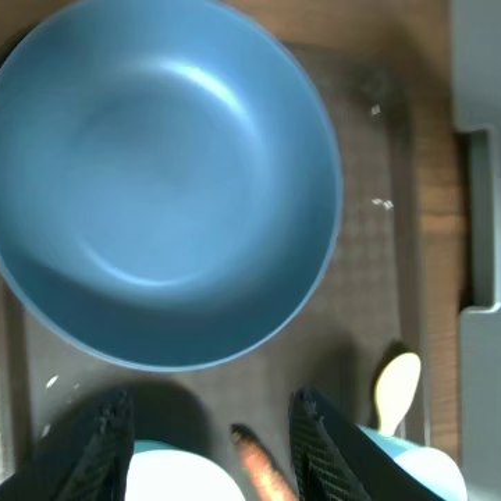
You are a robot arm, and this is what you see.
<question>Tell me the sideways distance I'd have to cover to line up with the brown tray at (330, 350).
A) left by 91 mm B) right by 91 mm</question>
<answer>B</answer>
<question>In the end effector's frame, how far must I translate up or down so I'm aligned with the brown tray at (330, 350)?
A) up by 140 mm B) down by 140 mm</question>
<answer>B</answer>
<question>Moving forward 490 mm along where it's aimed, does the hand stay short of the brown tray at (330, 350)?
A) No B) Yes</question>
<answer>A</answer>
